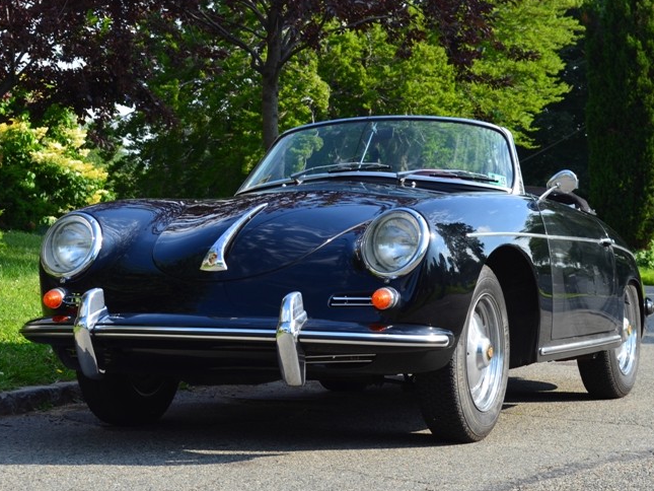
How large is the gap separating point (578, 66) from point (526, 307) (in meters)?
40.3

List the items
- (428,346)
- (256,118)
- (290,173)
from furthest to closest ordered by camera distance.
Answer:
(256,118) → (290,173) → (428,346)

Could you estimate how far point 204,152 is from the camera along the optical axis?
28.3 metres

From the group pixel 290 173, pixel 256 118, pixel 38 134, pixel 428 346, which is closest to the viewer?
pixel 428 346

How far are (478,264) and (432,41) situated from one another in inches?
960

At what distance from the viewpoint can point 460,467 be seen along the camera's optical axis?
445 centimetres

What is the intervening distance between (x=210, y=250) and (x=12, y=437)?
135 cm

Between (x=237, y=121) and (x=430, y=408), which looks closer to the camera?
(x=430, y=408)

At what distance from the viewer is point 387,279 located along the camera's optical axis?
455cm

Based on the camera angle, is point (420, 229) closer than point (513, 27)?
Yes

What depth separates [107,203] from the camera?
5446 mm

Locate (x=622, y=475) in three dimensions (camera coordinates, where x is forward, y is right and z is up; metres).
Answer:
(4.33, 1.10, -0.86)

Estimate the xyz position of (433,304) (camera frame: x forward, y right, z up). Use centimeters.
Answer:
(459, 42, -24)

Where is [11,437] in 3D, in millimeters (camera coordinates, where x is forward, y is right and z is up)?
(5251, -1430, -872)

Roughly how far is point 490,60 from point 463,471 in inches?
1204

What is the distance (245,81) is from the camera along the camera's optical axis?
26.5 m

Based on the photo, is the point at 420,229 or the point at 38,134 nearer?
the point at 420,229

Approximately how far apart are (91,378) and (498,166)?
242 cm

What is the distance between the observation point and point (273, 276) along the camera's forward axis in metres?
4.67

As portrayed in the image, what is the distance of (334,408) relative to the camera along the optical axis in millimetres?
6227

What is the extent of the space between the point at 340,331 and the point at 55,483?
46.9 inches

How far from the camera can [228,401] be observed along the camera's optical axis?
258 inches

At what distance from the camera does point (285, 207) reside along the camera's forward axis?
16.7 feet
